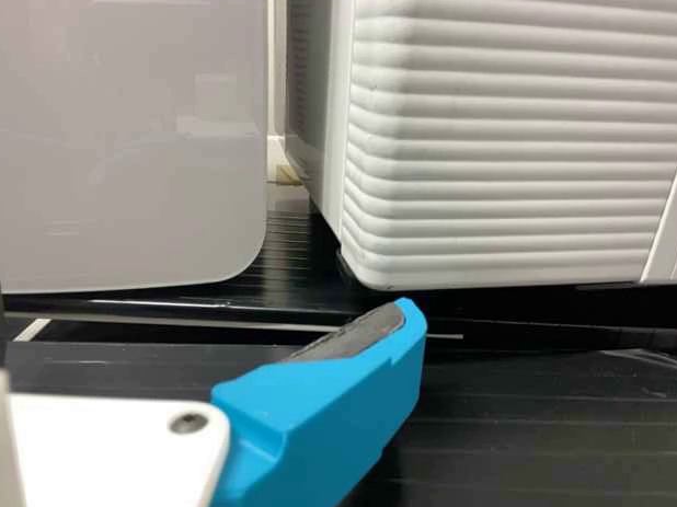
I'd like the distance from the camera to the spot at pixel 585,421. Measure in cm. 23.3 cm.
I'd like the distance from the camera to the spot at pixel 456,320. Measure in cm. 29.0 cm.
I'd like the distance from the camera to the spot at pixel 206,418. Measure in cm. 7.9 cm.
